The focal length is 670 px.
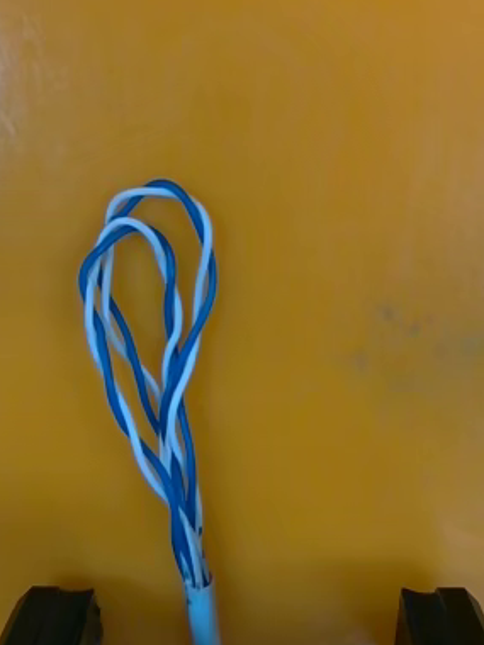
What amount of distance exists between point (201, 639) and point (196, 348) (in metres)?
0.045

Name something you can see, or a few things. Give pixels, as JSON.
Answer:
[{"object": "blue-white cable", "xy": [153, 350]}]

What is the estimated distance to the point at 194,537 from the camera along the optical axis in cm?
10.2

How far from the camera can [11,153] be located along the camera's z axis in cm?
9.4

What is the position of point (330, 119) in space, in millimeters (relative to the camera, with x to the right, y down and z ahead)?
(13, -29, 94)

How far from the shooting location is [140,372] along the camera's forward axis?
0.327 ft

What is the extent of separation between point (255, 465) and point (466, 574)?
39mm

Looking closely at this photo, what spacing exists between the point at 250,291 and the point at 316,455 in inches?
1.09

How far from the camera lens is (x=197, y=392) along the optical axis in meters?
0.102

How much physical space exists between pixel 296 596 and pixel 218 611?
1.3 cm

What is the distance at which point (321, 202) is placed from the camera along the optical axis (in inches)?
3.79

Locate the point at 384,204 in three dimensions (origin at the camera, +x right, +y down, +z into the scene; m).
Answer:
(0.021, -0.017, 0.097)

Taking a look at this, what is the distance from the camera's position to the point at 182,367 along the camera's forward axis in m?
0.098

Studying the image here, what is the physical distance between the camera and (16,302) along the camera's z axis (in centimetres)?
9.9

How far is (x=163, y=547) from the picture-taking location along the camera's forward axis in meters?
0.107
